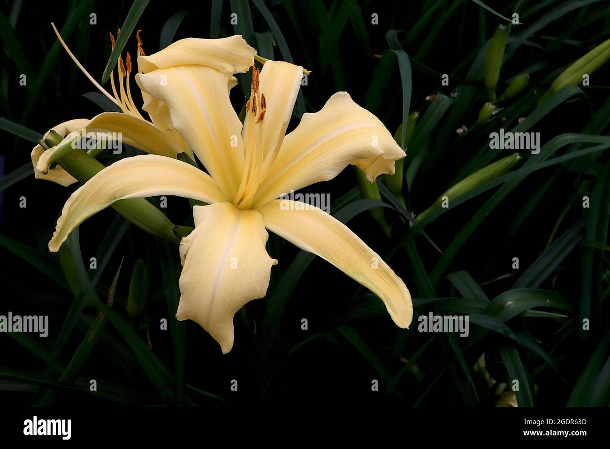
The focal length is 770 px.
### Can I get the width of the pale yellow daylily flower at (246,184) in meters? Reply in plain English.
Just about 0.151 m.

### Calculate the distance from the daylily petal at (133,186) to the pale filament at (252,144). Answer in meters. Reply in plain English.
About 0.057 m, straight-line.

